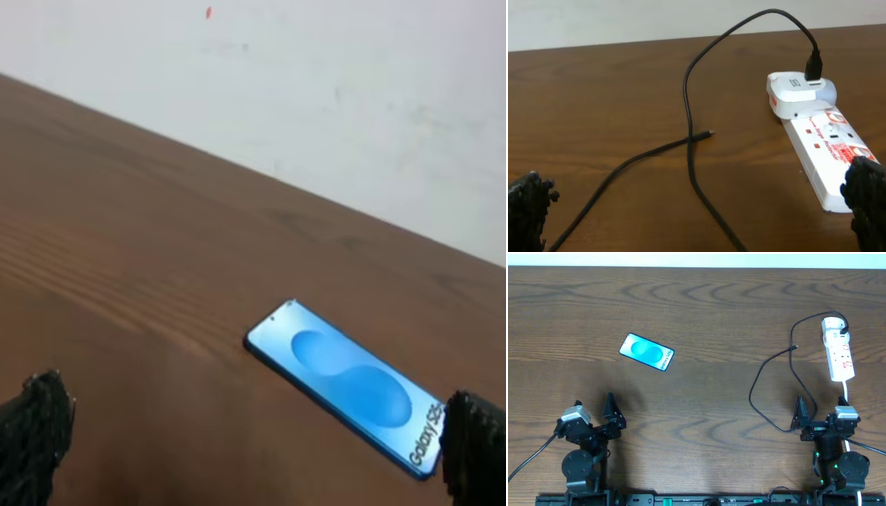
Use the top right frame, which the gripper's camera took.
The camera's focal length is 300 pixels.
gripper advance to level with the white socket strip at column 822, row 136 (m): 0.183
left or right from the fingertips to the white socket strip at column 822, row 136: right
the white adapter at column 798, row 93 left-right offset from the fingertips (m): right: 0.122
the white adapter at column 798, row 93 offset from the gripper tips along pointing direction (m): 0.221
